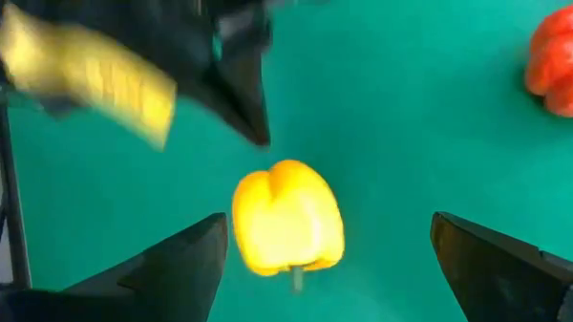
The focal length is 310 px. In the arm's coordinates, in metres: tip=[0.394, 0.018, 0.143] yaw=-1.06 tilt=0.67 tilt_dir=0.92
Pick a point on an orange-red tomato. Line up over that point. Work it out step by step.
Orange-red tomato: at (565, 67)
Going straight down, the gripper lands at: (374, 240)
Gap right in the image ≈ 0.129 m
Gap up in the image ≈ 0.103 m
Image right, in the arm's axes = (cos(yaw), sin(yaw)) = (cos(-1.06), sin(-1.06)) = (0.489, -0.872)
Image up, in the arm's axes = (-sin(yaw), cos(yaw)) = (0.872, 0.489)
Move = gap right · image right + gap up · image up = 0.129 · (0.489, -0.872) + 0.103 · (0.872, 0.489) = (0.153, -0.062) m
Target = tip + move = (0.394, 0.018) + (0.153, -0.062) = (0.547, -0.044) m
Length of the move = √(0.153² + (-0.062)²) = 0.165 m
Lined up already (within 0.02 m)? 0.165 ≥ 0.02, so no
